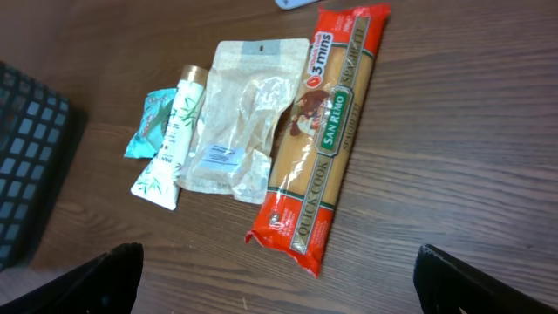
Which horizontal direction in the camera image points from the teal packet near (146,140) toward the long packet near (289,230): left or right? Answer: right
To increase the gap between the long packet near (289,230) and the teal packet near (146,140) by moving only the long packet near (289,230), do I sweep it right or left in the image? Answer: right
If a radar at the camera scanned the scene, which of the long packet near (289,230) or the teal packet near (146,140) would give the shorter echo delay? Answer: the long packet
